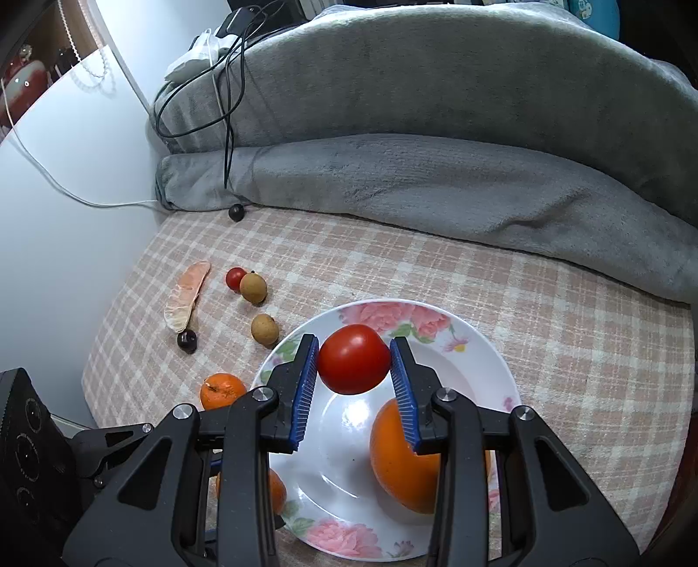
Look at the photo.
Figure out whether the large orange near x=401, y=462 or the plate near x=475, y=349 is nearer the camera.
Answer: the large orange
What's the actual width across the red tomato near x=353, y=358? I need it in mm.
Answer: approx. 33 millimeters
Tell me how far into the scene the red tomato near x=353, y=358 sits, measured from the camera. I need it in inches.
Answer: approx. 4.3 inches
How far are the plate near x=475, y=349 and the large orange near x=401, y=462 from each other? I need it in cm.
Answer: approx. 8.5 centimeters
